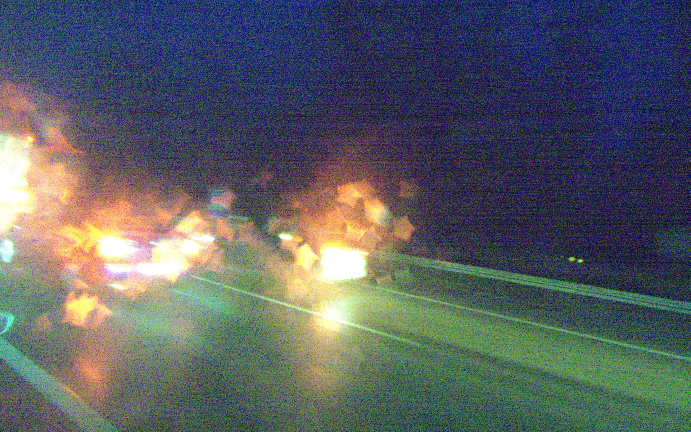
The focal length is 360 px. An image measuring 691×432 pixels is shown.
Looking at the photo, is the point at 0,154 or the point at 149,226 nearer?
the point at 149,226

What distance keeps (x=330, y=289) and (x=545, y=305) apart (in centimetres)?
727

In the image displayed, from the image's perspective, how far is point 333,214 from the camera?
2296 centimetres

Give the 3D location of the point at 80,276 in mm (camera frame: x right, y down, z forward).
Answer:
(-3586, 658, 4781)

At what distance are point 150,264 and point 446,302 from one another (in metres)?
6.79

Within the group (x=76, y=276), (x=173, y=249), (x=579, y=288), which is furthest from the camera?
(x=579, y=288)

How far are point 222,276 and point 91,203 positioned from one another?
7.37 ft

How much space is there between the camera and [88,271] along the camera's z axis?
471 cm

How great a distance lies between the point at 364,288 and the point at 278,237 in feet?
7.93

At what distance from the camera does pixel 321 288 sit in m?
7.72

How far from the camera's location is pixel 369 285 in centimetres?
746

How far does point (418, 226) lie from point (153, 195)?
93.6ft

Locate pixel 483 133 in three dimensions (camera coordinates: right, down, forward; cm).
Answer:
(47, -31, 123)

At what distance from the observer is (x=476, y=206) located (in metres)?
20.3

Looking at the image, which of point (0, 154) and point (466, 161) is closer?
point (466, 161)

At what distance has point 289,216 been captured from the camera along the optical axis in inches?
981

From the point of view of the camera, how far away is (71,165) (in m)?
20.3

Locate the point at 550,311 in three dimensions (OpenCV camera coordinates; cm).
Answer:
(600, 244, 1045)

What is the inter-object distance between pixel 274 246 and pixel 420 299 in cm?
388

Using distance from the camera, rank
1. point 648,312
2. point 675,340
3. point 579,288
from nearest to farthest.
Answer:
point 675,340 → point 579,288 → point 648,312

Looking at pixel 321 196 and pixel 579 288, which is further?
pixel 321 196

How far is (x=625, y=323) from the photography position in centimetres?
978

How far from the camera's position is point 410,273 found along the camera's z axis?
13.3m
